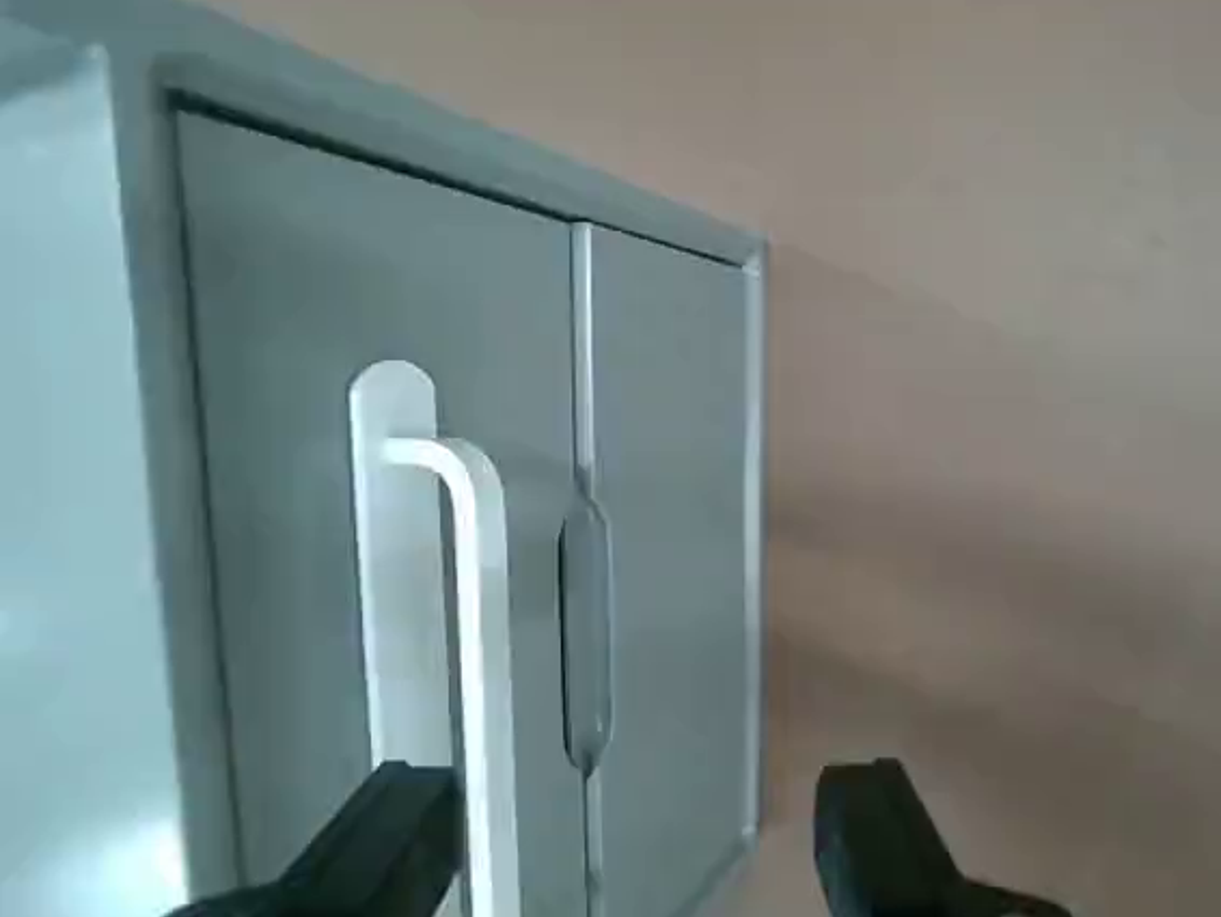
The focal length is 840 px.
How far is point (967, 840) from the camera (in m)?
0.437
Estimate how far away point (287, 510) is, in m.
0.206
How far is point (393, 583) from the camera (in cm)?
23.2
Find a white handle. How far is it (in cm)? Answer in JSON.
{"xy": [395, 508], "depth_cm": 23.0}
